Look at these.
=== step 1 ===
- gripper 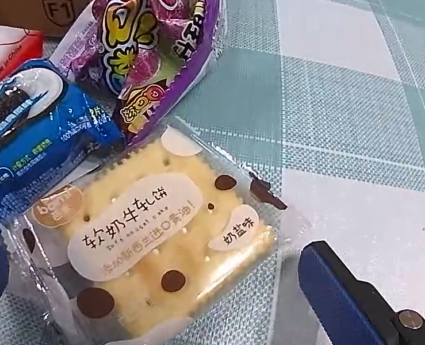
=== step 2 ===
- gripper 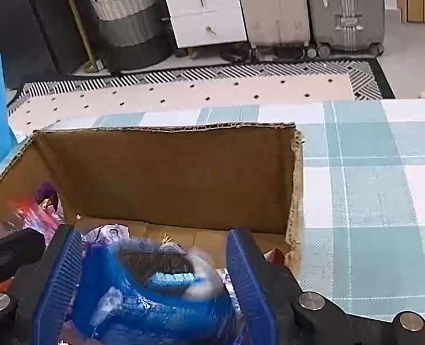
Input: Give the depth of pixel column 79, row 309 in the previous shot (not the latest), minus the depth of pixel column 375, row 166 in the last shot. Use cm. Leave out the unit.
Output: -22.1
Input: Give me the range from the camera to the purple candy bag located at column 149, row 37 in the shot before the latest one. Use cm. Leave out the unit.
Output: 13.4
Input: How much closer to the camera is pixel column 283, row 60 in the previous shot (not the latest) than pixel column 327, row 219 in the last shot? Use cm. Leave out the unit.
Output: 9.6
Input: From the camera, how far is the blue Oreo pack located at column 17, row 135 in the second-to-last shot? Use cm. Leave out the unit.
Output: 11.2
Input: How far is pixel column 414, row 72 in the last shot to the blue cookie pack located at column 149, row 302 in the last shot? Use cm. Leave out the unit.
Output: 161.5
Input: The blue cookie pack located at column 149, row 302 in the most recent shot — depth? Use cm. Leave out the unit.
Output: 12.1
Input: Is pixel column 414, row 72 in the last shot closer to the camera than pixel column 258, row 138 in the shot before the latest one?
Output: no
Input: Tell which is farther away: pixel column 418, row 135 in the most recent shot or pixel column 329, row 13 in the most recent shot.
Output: pixel column 329, row 13 in the most recent shot
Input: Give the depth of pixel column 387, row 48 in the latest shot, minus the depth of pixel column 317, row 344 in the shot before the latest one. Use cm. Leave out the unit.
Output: 143.5
